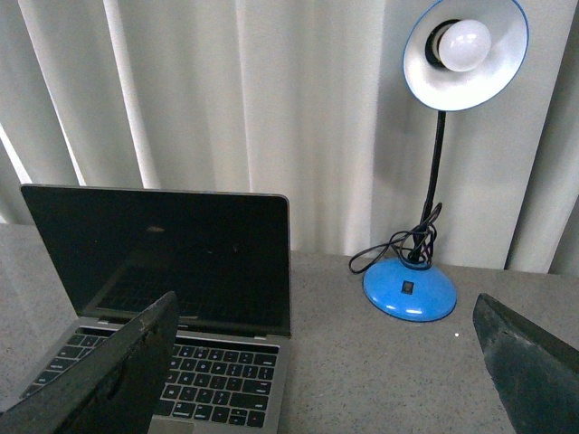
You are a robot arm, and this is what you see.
Question: Across and up/down, how far is the blue desk lamp from where the TCP is pointing (meters)? Answer in a sentence.
Answer: I'd say 0.165 meters to the right and 0.040 meters up.

Question: If the gripper were to line up with the laptop lid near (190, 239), would it shift left or right? Tell me briefly.
Answer: From what I can see, left.

Question: In the gripper frame, where vertically is the keyboard near (218, 383) compared with the gripper's line of pointing (meters)? Answer in a sentence.
Answer: Jog 0.294 meters down.

Question: Where is the keyboard near (218, 383) left-right relative to the gripper fingers, and how far (meters)? Tell me briefly.
Answer: For the keyboard near (218, 383): 0.090 meters to the left.

